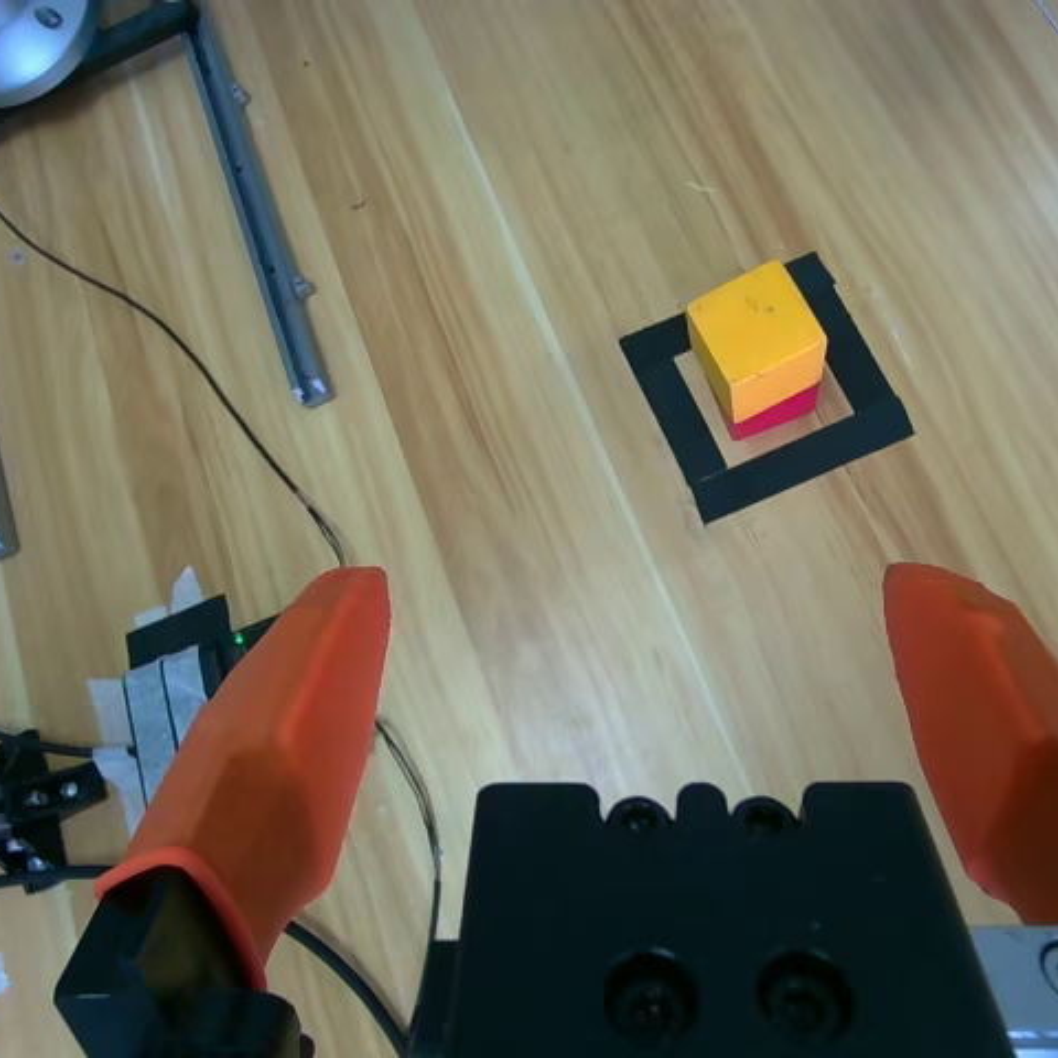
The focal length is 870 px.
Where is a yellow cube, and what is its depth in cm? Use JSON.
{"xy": [759, 340], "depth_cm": 32.2}
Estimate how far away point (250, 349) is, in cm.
45.3
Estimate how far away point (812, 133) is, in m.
0.426
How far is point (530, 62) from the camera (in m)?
0.464
